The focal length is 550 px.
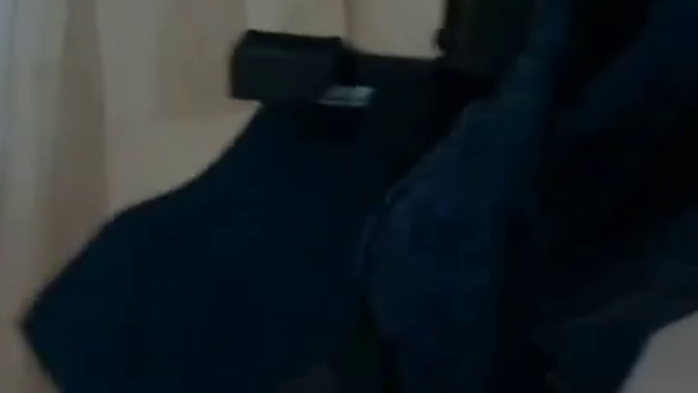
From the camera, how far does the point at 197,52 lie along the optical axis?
0.268m

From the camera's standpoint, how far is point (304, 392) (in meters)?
0.067

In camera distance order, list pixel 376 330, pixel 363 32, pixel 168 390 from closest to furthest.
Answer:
pixel 376 330 < pixel 168 390 < pixel 363 32

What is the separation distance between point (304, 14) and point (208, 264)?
13.0 cm

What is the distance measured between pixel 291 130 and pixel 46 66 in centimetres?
13.6

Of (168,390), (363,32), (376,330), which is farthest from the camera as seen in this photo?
(363,32)

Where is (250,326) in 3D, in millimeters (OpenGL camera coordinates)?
(-36, -48, -201)

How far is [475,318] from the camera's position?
79 millimetres

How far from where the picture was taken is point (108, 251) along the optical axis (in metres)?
0.229

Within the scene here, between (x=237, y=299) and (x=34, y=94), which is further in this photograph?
(x=34, y=94)

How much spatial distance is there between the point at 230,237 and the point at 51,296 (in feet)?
0.259

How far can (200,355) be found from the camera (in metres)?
0.203

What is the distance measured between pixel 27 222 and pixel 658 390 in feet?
0.861

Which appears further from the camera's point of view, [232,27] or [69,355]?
[232,27]

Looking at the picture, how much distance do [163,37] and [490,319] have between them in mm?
244

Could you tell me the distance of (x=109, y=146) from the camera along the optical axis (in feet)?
0.831

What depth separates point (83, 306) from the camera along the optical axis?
0.222 meters

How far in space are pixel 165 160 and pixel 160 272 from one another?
0.053m

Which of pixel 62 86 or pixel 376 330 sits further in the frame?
pixel 62 86

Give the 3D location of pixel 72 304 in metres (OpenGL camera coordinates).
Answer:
(-0.110, -0.044, -0.223)

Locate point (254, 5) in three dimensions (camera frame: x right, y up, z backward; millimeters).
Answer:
(-46, 93, -275)

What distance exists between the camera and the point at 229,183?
0.230 m

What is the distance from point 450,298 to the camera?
0.081 m
